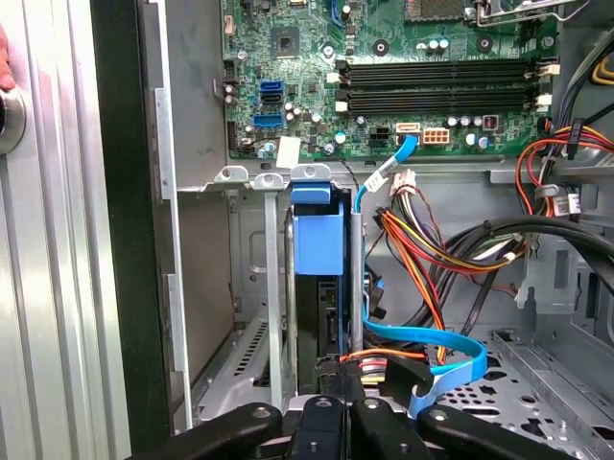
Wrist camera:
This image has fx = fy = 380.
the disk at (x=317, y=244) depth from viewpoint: 166 millimeters
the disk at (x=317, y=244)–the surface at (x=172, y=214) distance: 63 millimeters
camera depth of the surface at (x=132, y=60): 145 millimeters
